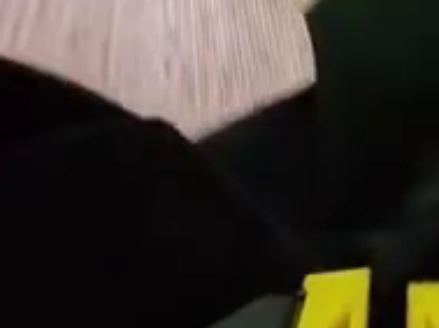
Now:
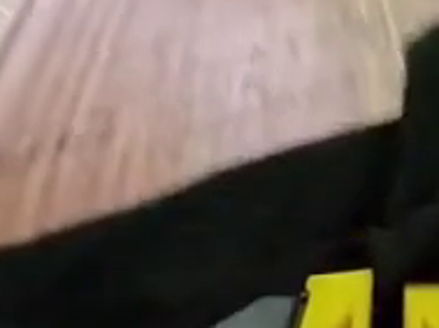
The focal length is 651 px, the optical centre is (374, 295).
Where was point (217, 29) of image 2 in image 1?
[129, 11]
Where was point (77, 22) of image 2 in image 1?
out of view
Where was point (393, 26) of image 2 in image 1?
out of view
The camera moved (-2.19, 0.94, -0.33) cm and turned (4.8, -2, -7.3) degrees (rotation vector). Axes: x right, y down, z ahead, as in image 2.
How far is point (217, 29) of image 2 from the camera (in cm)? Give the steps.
In image 1: (129, 11)
Lens distortion: too large to triangulate
Depth by eye ≈ 48.6 cm
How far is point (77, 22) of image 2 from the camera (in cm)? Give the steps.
In image 1: out of view, so can't triangulate
Depth by eye ≈ 56.1 cm
